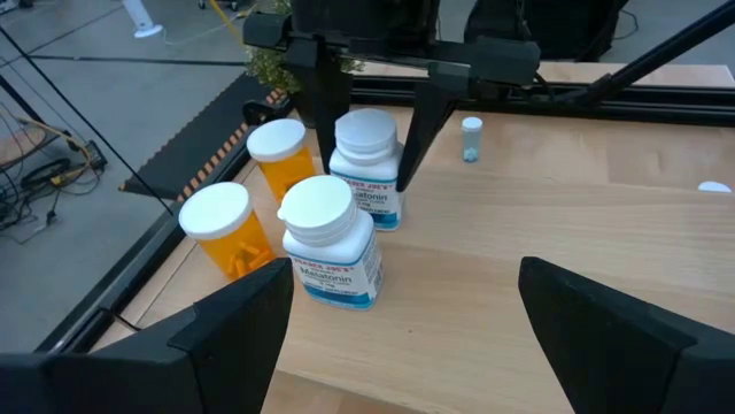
Input: In this picture, how far from the camera is the point at <668, 155>? Roughly is fine.
Output: 495 millimetres
Input: How far does the point at <559, 303> lie from the point of view of this shot? Roughly is fine.
Output: 86 millimetres
Input: How far is the point at <172, 46> from me, looking through this camera? Roughly is fine.
Output: 3636 millimetres
Input: In the actual world, the point at <559, 303> is how far from the point at <596, 90>? Roughly is fine.
Output: 584 millimetres
Input: 400 millimetres — is the point at <596, 90> closer than that to the camera? Answer yes or no.
Output: No
Input: Is the point at <194, 299> nearer the camera than the point at <618, 54>, or is it the reverse?
Output: The point at <194, 299>
Input: quick q: the point at <626, 306> under 90 millimetres from the cam? Answer yes or no.
Output: Yes
